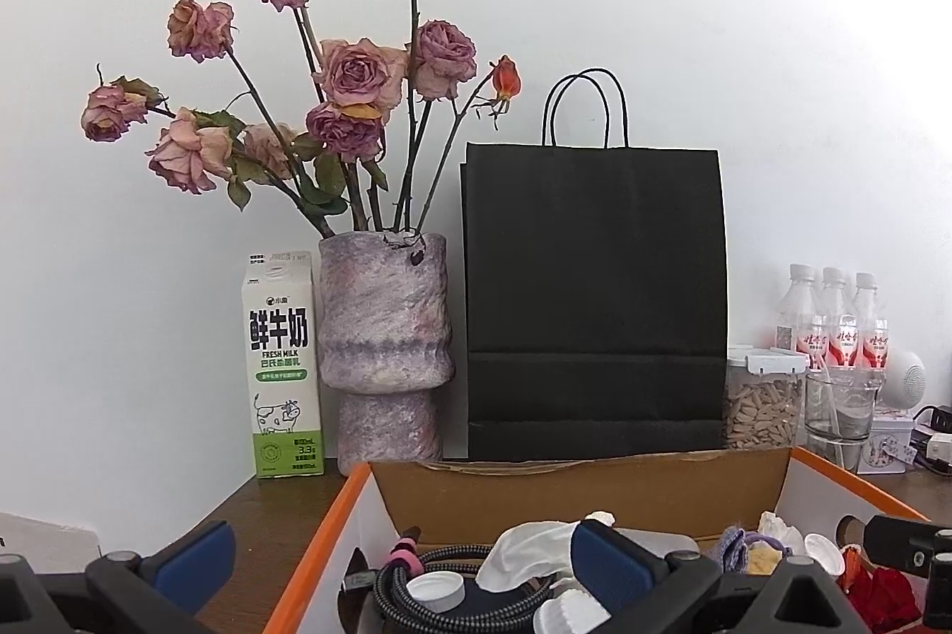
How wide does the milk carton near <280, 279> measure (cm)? Around 7.0cm, I'd say.
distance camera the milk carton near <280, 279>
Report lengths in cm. 51.2cm, roughly.
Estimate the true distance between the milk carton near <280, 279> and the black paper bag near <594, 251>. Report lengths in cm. Just about 30.5cm.
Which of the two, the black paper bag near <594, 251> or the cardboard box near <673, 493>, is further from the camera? Probably the black paper bag.
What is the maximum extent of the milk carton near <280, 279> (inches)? 9.2in.
